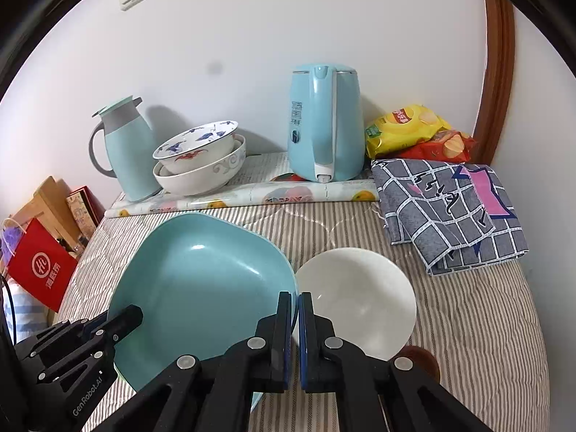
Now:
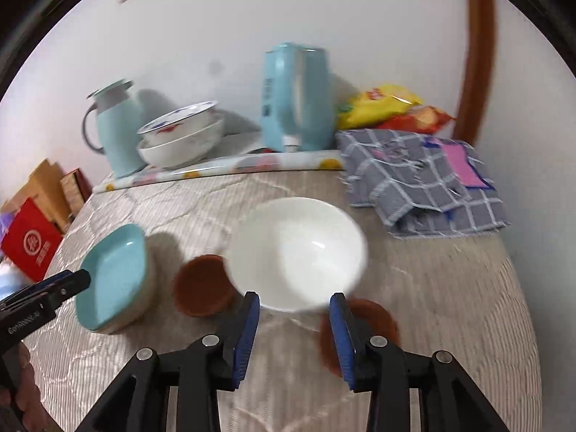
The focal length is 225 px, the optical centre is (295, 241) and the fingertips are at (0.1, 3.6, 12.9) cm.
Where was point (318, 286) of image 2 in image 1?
[367, 332]
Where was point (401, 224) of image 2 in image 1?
[438, 264]
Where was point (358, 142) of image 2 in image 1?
[395, 177]
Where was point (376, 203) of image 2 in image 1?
[415, 244]
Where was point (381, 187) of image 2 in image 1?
[421, 229]
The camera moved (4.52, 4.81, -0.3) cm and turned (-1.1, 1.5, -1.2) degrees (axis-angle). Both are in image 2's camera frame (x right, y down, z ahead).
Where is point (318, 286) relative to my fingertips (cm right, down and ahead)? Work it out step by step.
Same point in image 1: (367, 332)
Lens distortion: too large to triangulate
Depth by eye ≈ 21.7 cm
Right of the camera = (x - centre x) · depth / focal length = (318 - 295) · 21.7 / 225 = 2.2 cm
Down from the camera = (y - centre y) · depth / focal length = (286 - 241) · 21.7 / 225 = 4.3 cm
From the fingertips = (right, down, depth) - fingertips = (2.2, 4.3, 21.7) - (0.1, 3.6, 12.9) = (2.1, 0.7, 8.8) cm
Is that point where the fingertips would close? no
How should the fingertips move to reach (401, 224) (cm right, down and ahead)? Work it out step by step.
Same point in image 1: (438, 264)
Lens distortion: too large to triangulate
Depth by eye ≈ 27.0 cm
Right of the camera ≈ 14.0 cm
Down from the camera ≈ -2.2 cm
From the fingertips = (right, down, depth) - fingertips = (14.0, -2.2, 27.0) - (0.1, 3.6, 12.9) = (13.9, -5.8, 14.1) cm
Is that point where the fingertips would close? no
